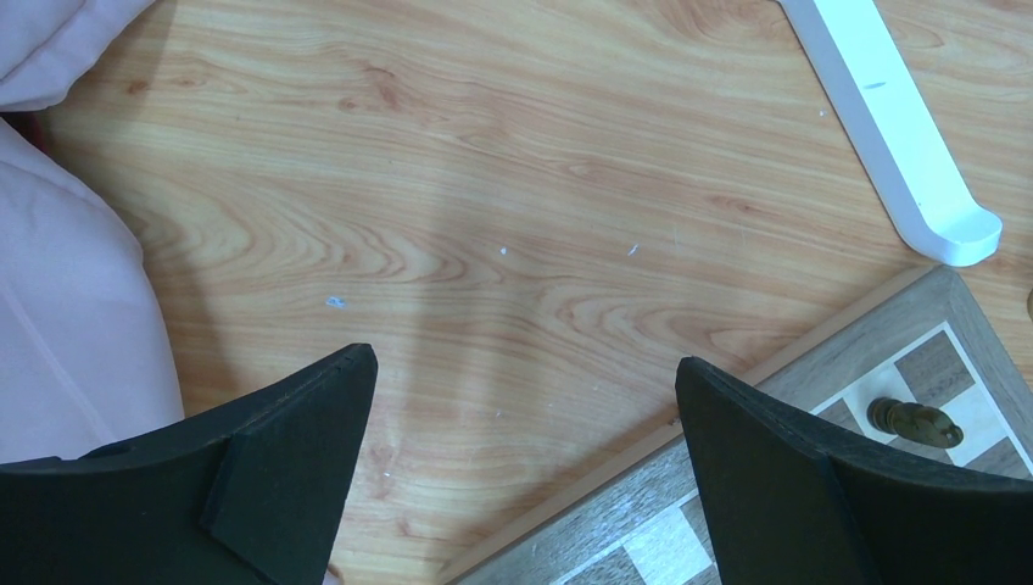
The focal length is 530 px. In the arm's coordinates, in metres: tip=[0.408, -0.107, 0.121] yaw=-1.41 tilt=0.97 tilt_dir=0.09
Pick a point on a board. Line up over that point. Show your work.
Board: pixel (909, 347)
Spot straight below the gripper: (503, 356)
Error right in the picture ≈ 0.190 m
Error up in the picture ≈ 0.008 m
Picture right, in the arm's axes = (cos(yaw), sin(yaw)) = (cos(-1.41), sin(-1.41)) = (0.160, -0.987)
Picture up, in the arm's axes = (-sin(yaw), cos(yaw)) = (0.987, 0.160)
Move = error right × picture right + error up × picture up = 0.190 × (0.160, -0.987) + 0.008 × (0.987, 0.160) = (0.038, -0.186) m
Target = tip + move = (0.408, -0.107) + (0.038, -0.186) = (0.446, -0.293) m
Length of the move = √(0.038² + (-0.186)²) = 0.190 m
Already lined up (within 0.02 m)? 0.190 ≥ 0.02, so no
